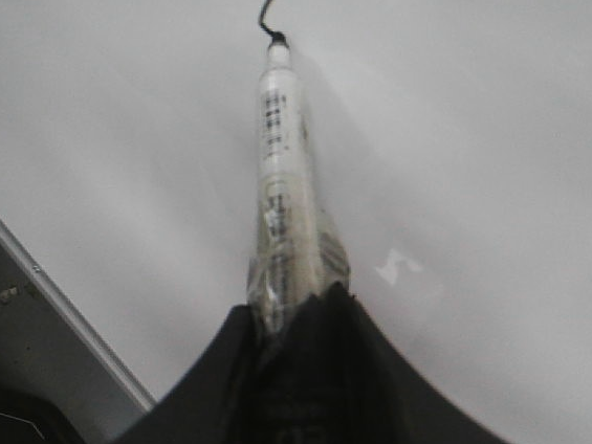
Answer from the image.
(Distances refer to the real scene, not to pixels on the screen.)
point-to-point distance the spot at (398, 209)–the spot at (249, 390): 10.7 cm
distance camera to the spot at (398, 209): 17.4 cm
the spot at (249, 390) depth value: 8.0 cm
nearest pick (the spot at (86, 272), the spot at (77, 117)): The spot at (77, 117)
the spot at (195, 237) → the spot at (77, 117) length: 8.6 cm
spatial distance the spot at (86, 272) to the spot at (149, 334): 5.1 cm
